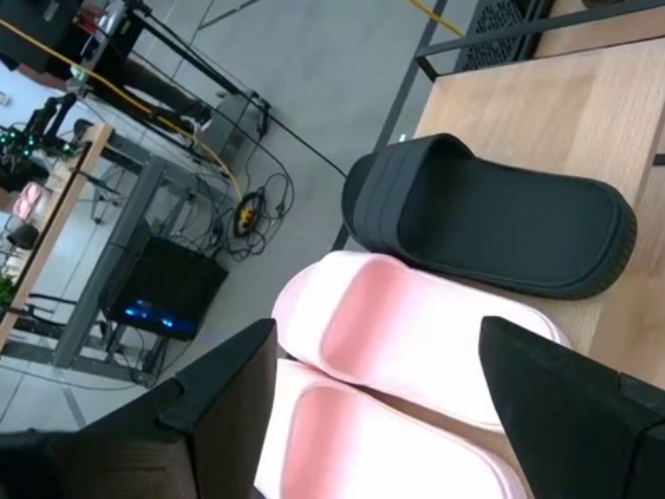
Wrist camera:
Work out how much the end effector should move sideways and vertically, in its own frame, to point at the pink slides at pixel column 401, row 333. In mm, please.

35 mm to the right, 100 mm down

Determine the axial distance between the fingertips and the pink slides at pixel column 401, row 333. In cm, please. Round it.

17 cm

